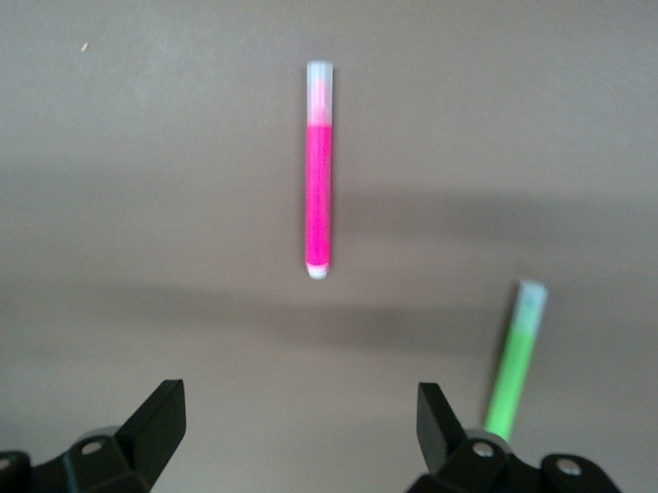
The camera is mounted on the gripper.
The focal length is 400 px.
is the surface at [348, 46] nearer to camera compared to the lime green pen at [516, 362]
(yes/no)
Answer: yes
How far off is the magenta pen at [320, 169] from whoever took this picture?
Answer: 0.254 m
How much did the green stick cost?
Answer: I can't tell its price from the photo.
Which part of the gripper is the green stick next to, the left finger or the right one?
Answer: The right finger
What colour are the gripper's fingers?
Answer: The gripper's fingers are black.
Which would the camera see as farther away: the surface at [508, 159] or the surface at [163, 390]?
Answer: the surface at [508, 159]
